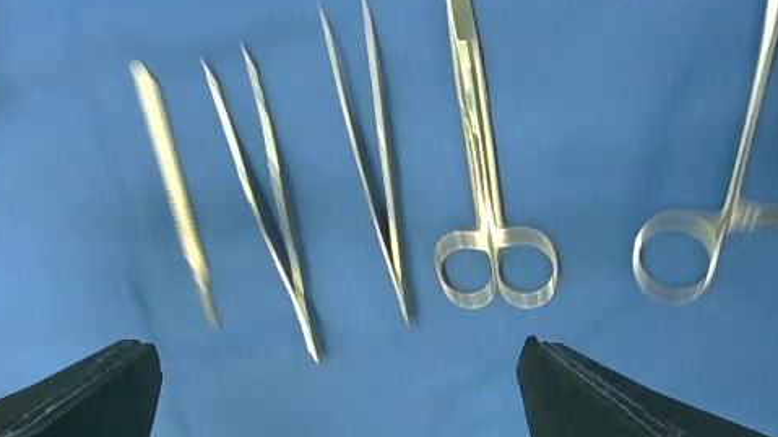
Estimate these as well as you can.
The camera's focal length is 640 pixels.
> Sideways move to line up with the thin silver instrument at x=387, y=234, please.
23 millimetres right
> What is the projected distance from the fingertips to the thin silver instrument at x=387, y=234 along the approach direction?
approximately 97 millimetres
